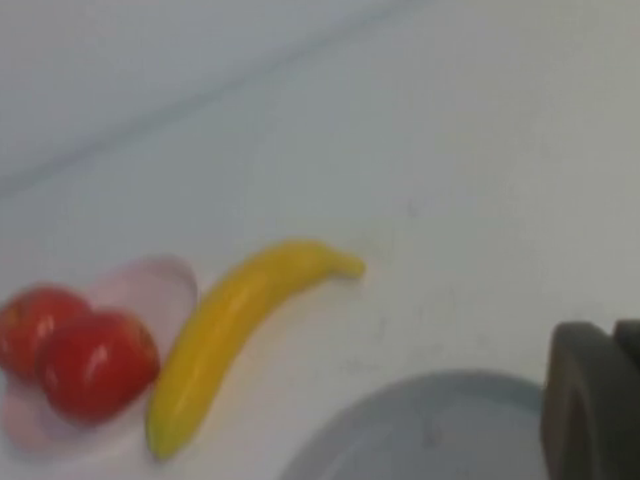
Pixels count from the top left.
Find the real distance, not the image one, between the thinner banana at (231, 330) and the grey-blue plate at (414, 470).
Answer:
about 0.166 m
What distance is the thinner banana at (231, 330) from the camera at?
Answer:
about 0.530 m
i need the depth for the grey-blue plate at (414, 470)
Answer:
about 0.417 m
